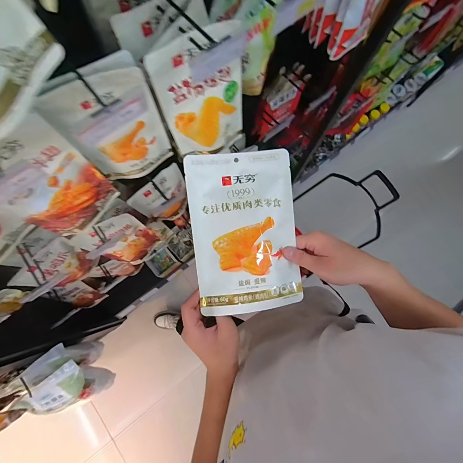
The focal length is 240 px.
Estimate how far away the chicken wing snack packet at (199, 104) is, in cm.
47.5
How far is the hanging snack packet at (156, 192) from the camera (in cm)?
79.7
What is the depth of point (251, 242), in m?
0.372
